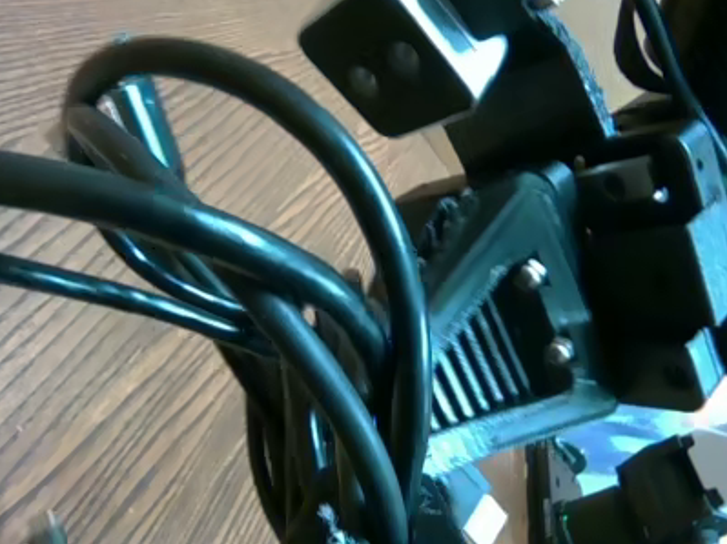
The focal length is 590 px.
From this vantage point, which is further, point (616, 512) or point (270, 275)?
point (616, 512)

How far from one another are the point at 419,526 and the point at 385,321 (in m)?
0.027

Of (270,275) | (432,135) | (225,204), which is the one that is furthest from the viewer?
(432,135)

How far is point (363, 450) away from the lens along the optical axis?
7.4 centimetres

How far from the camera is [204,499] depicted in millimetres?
283

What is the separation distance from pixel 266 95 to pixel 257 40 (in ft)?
1.928

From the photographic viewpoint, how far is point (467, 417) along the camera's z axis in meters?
0.128

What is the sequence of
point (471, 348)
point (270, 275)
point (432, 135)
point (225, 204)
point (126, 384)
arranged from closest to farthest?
point (270, 275), point (471, 348), point (126, 384), point (225, 204), point (432, 135)

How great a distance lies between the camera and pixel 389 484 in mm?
75

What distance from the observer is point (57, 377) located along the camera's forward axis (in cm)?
25.7

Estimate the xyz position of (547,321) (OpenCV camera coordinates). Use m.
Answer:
(0.043, 0.011, 0.136)

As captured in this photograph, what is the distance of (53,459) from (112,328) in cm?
7.3

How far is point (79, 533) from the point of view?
0.752 feet

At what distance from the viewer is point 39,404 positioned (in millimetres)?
244

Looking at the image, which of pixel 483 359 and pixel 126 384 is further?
pixel 126 384

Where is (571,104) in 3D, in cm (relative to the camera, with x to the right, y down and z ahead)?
(5.2, -4.2, 14.8)

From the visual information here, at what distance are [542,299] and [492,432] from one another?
3.2 centimetres

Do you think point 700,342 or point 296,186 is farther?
point 296,186

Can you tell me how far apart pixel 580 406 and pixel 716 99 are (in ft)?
0.346

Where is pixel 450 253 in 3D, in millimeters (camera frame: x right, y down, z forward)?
(20, -4, 132)

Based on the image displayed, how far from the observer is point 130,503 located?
0.252 m

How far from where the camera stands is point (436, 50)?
0.433ft

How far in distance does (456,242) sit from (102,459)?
0.198 meters
